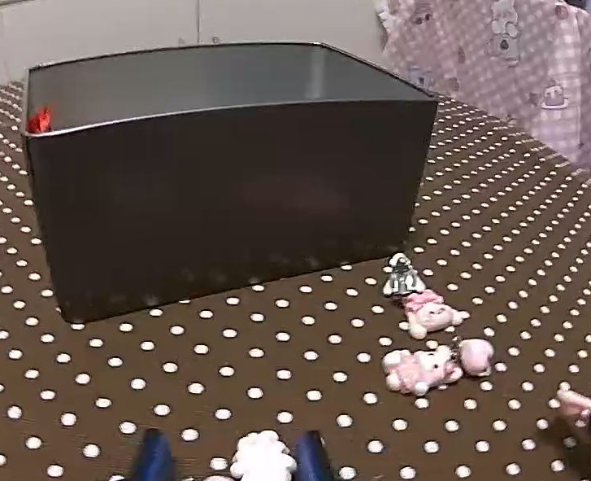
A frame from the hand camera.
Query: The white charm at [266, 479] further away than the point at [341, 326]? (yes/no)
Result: No.
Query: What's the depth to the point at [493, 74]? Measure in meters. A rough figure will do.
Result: About 0.86 m.
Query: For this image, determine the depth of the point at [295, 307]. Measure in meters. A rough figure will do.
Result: About 0.17 m.
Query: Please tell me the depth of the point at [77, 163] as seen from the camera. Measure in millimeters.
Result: About 127 mm.
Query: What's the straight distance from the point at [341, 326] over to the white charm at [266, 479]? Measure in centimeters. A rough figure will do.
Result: About 7 cm.
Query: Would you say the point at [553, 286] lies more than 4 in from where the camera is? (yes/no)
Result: Yes.
